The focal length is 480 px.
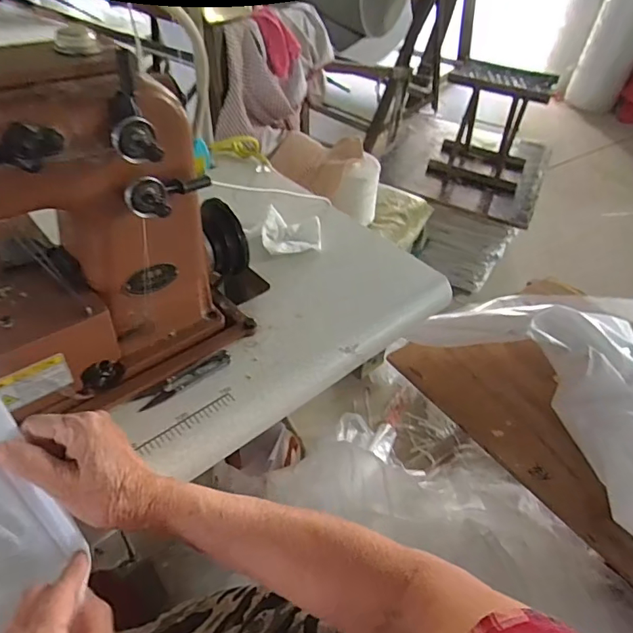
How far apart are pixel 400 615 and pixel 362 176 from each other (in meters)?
1.013

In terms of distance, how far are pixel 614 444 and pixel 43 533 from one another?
69.1 cm

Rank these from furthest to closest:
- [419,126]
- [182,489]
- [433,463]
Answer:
[419,126] → [433,463] → [182,489]

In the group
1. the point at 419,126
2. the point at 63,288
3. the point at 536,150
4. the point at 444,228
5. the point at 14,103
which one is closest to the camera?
the point at 14,103

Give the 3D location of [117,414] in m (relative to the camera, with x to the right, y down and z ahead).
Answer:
(-0.187, 0.092, 0.447)

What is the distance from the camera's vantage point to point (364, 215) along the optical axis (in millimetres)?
1238

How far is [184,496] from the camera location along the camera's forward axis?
35.9cm

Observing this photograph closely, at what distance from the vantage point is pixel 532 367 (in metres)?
0.813

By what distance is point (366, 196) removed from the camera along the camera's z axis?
3.975ft

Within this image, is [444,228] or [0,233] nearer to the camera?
[0,233]

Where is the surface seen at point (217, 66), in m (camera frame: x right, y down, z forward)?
(-0.222, -0.562, 1.071)

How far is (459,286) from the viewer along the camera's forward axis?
1.841m

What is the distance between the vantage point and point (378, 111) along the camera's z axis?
7.922 feet

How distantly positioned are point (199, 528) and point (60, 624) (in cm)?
9.9

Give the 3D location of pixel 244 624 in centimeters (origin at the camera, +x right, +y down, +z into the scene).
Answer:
(-9.3, 39.7, 61.3)

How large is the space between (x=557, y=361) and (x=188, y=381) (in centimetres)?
56.1

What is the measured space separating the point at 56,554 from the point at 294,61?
1151 mm

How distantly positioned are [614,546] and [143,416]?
1.908ft

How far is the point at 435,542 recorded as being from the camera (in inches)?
29.61

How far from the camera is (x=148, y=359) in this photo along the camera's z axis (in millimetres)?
490

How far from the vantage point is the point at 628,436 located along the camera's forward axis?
2.143 feet

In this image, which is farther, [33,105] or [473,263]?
[473,263]

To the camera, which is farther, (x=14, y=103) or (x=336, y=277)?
(x=336, y=277)
